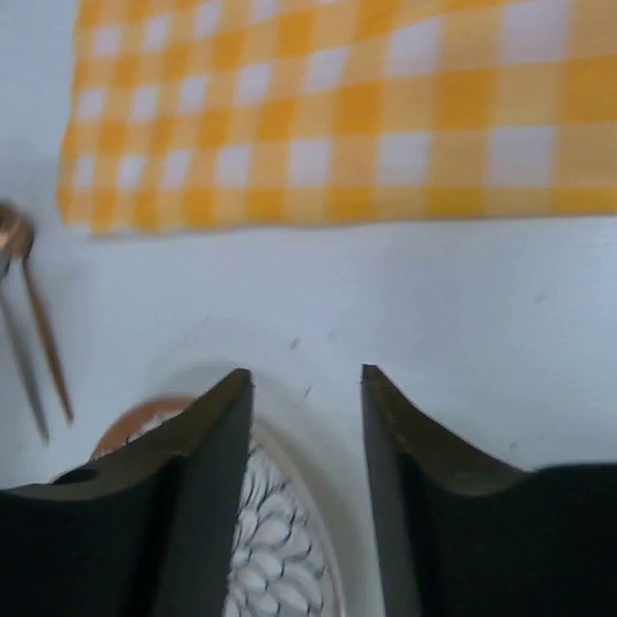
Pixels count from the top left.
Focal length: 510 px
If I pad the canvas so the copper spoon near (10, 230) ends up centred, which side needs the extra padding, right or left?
Left
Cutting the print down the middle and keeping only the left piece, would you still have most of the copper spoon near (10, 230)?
Yes
